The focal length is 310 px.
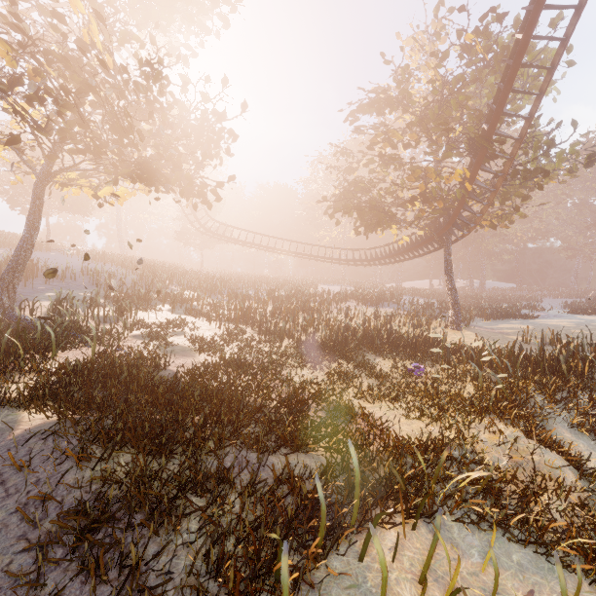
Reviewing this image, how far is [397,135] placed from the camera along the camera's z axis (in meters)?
17.6

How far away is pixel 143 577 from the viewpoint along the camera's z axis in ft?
10.3

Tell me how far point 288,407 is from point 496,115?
1619 centimetres

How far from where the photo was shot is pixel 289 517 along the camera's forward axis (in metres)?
3.72

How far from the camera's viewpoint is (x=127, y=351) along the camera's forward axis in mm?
10498

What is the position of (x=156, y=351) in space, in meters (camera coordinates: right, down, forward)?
(-4.54, 1.72, 10.02)

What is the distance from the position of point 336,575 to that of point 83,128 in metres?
12.2

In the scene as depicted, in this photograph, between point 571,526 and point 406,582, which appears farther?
point 571,526

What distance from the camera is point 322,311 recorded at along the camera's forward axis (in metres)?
19.8

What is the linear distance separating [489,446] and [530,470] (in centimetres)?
77

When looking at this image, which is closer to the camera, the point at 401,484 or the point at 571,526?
the point at 401,484

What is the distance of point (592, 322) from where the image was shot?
25.0 meters

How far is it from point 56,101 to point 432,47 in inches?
944

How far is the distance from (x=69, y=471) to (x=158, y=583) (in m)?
2.70

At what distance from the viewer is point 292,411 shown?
6861 millimetres

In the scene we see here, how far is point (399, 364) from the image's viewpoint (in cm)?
1330

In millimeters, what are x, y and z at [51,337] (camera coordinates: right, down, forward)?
(-7606, 1228, 9633)

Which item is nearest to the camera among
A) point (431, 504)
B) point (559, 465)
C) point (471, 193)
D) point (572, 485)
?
point (431, 504)

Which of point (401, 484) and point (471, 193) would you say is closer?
point (401, 484)

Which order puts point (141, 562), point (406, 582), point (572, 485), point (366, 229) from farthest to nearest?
point (366, 229)
point (572, 485)
point (406, 582)
point (141, 562)

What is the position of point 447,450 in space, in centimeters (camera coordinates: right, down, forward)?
(239, 244, 496)

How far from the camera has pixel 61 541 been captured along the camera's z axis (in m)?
3.33

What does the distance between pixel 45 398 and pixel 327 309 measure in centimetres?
1857
